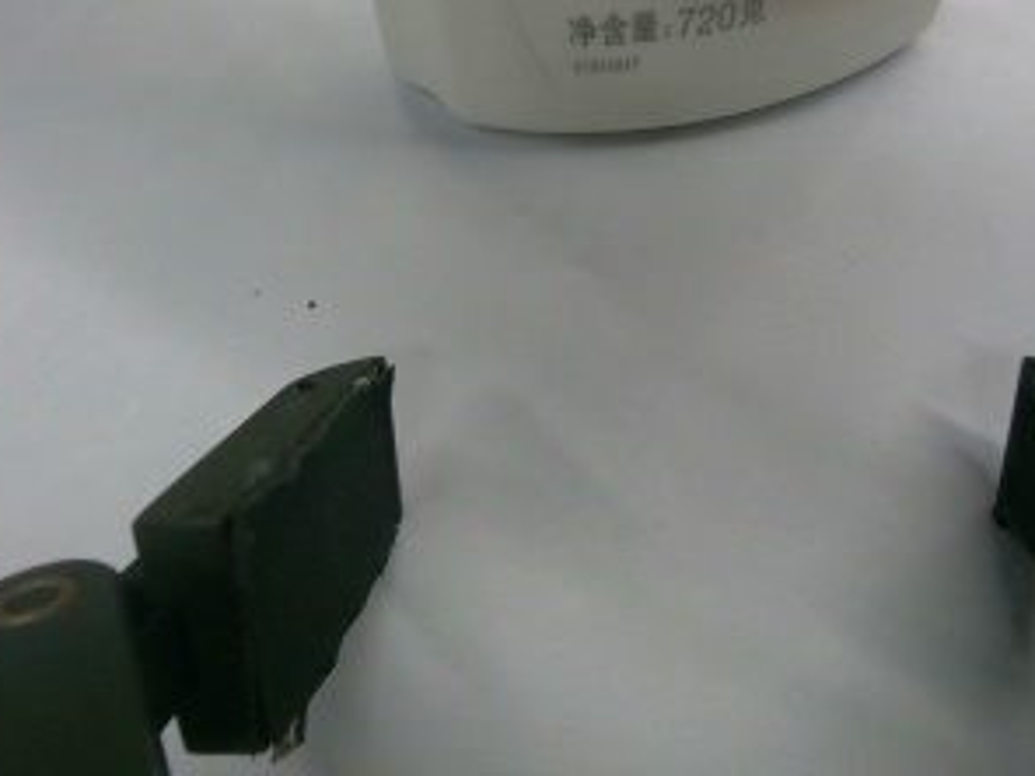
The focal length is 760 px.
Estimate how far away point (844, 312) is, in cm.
11.5
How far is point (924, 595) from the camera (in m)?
0.096
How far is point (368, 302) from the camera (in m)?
0.117
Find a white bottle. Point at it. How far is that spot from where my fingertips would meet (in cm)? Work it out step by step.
Where the fingertips would meet: pixel (691, 400), depth ≈ 11.2 cm
White bottle: pixel (568, 33), depth ≈ 10.8 cm
Forward = object depth − fingertip depth = 10.8 − 11.2 = -0.4 cm
Right of the fingertips ≈ -1.8 cm
Down from the fingertips ≈ -5.2 cm
Total distance = √(forward² + right² + down²) = √((-0.4)² + (-1.8)² + (-5.2)²) = 5.5 cm
